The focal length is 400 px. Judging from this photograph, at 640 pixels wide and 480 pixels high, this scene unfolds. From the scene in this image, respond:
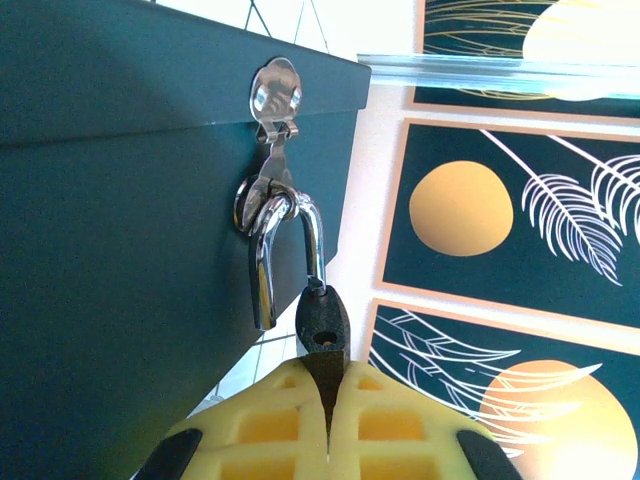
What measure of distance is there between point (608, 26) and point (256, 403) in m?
0.77

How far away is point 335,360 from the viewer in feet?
0.28

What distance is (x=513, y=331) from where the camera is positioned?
65.7 cm

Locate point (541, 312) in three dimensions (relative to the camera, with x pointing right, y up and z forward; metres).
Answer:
(0.371, -0.116, 0.651)

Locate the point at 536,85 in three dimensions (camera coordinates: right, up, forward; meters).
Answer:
(0.390, 0.280, 0.699)

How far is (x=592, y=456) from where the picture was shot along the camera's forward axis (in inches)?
23.74

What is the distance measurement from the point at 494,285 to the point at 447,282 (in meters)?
0.08

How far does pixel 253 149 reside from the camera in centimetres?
9.5

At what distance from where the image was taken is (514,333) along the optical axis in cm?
65.6

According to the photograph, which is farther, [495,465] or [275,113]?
[275,113]

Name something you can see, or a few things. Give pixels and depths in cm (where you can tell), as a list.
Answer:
- padlock (322, 325): 9.3 cm
- dark blue box (120, 230)

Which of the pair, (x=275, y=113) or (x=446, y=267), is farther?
(x=446, y=267)

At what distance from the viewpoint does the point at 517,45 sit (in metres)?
0.66

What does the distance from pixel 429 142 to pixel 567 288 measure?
346 mm

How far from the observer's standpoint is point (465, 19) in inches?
24.71

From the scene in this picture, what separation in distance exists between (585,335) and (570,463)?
0.20m

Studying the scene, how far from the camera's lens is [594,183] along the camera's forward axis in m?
0.66

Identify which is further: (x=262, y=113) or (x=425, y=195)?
(x=425, y=195)
